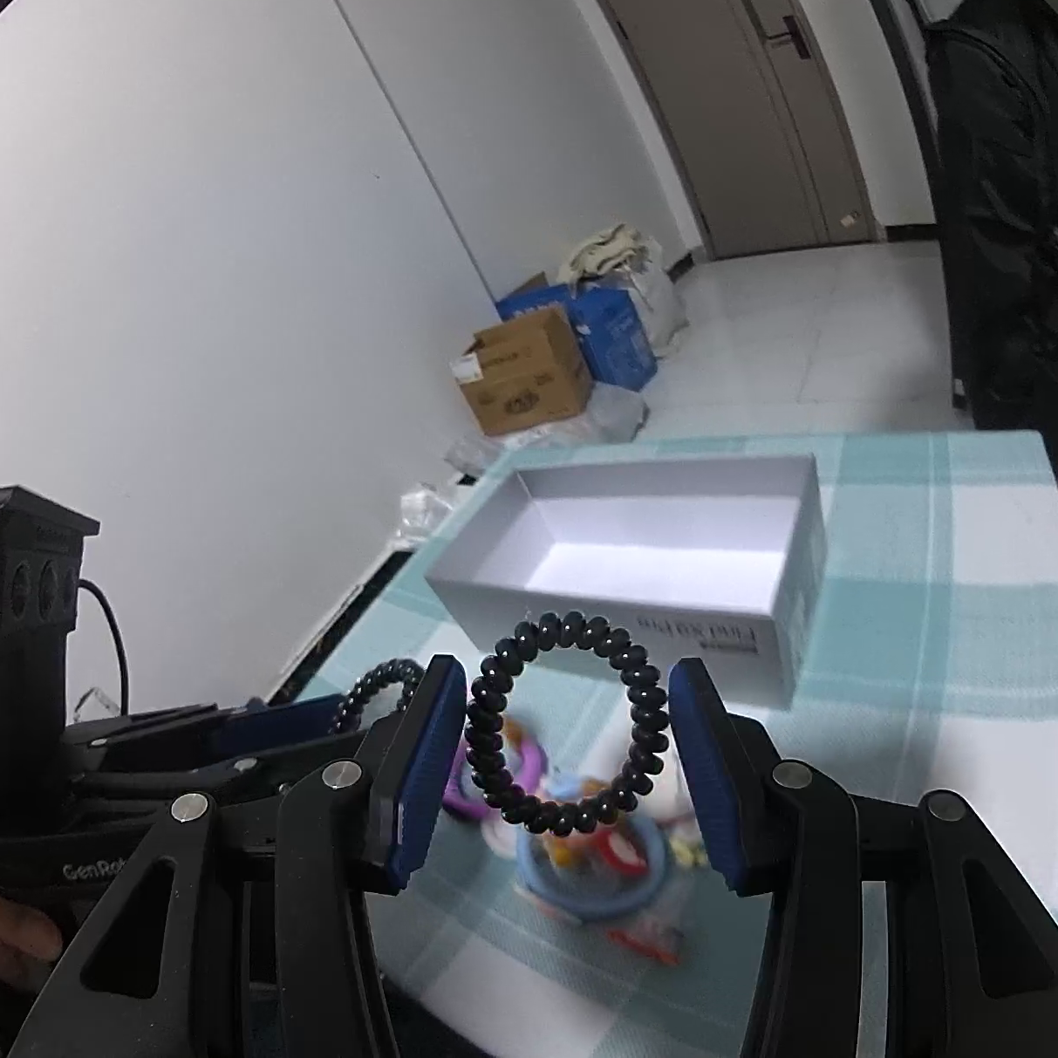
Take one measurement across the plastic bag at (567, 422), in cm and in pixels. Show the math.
Actual size: about 49.3 cm
Edge pixels: (448, 451), (645, 404)
Apparent size = sqrt((645 - 448)^2 + (451 - 404)^2) = 203 px
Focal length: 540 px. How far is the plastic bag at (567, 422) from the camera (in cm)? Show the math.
Distance from the camera = focal length * actual size / apparent size = 540 * 49.3 / 203 = 131.1 cm
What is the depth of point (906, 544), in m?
0.235
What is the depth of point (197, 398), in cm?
80.5
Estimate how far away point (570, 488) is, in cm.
31.7
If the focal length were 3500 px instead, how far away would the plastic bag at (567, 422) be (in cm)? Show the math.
Distance from the camera = focal length * actual size / apparent size = 3500 * 49.3 / 203 = 850.0 cm
